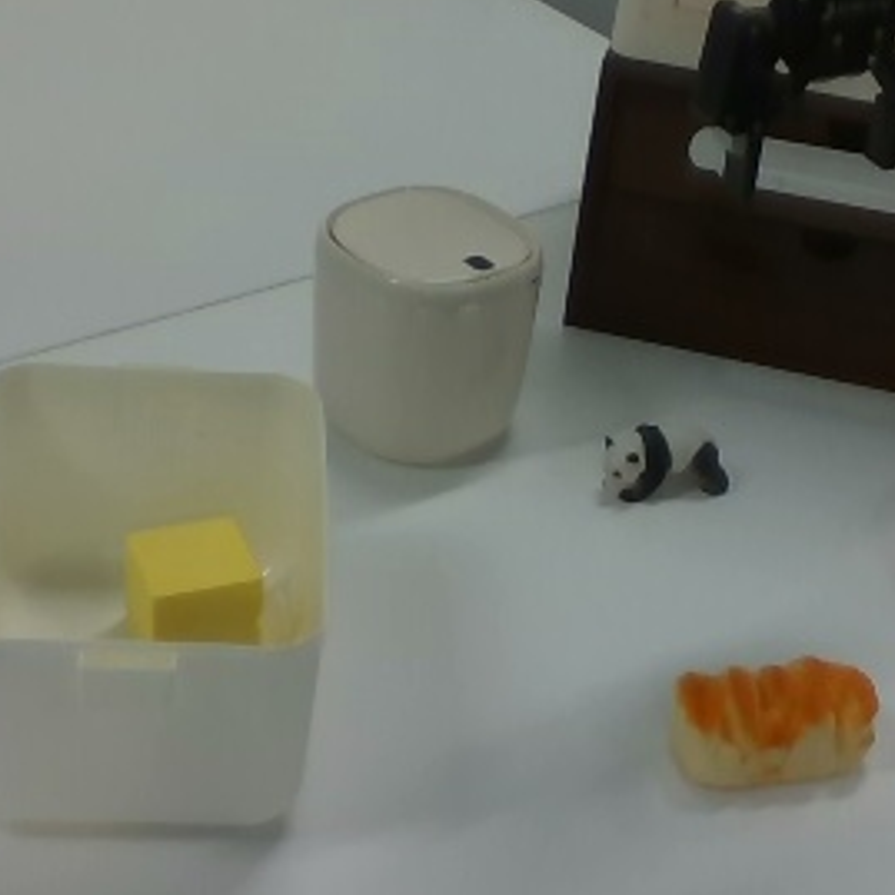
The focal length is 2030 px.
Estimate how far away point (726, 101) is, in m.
1.024
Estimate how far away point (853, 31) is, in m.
1.035
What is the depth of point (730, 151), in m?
1.060
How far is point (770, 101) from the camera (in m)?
1.036
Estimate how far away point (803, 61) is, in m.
1.026
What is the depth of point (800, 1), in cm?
101.3
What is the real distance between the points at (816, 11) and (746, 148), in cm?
7.9
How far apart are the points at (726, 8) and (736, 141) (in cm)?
7.2
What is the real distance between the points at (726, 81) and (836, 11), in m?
0.067
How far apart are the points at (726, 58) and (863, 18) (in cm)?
7.7
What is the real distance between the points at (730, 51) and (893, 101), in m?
0.123
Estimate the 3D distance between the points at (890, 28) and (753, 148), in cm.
9.1
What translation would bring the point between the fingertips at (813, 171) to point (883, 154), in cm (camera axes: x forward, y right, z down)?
1.1, 4.0, -1.0
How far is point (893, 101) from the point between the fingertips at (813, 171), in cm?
5.6
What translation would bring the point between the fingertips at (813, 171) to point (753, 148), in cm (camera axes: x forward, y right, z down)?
-4.0, -3.9, -0.7
